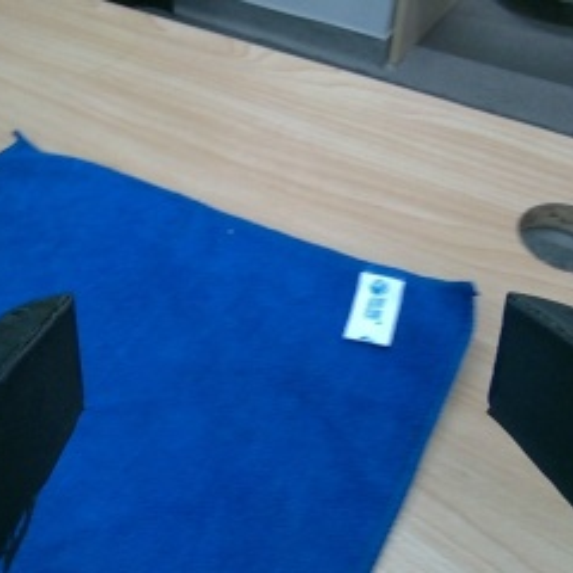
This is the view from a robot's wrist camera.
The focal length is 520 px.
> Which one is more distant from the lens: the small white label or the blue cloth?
The small white label is deeper.
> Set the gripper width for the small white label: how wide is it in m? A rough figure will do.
Around 0.02 meters, I'd say.
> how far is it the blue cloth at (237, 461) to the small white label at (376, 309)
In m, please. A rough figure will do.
About 0.09 meters apart.
